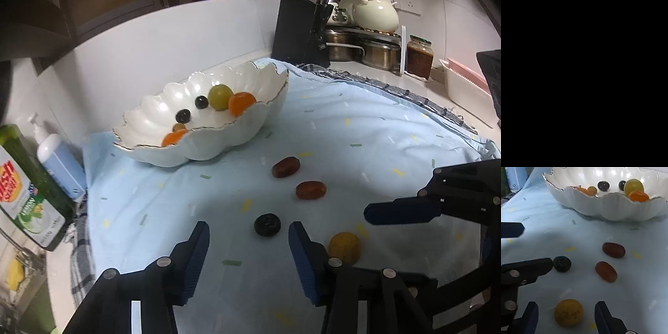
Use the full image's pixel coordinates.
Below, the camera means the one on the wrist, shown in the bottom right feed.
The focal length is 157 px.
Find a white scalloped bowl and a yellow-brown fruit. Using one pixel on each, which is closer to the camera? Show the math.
White scalloped bowl: at (617, 210), depth ≈ 20.7 cm
Yellow-brown fruit: at (568, 312), depth ≈ 13.2 cm
Comparison: 13.2 < 20.7
Closer to the camera: yellow-brown fruit
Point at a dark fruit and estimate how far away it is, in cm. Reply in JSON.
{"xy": [562, 263], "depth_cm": 18.8}
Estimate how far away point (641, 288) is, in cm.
16.2
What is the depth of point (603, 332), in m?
0.087
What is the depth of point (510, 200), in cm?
35.2
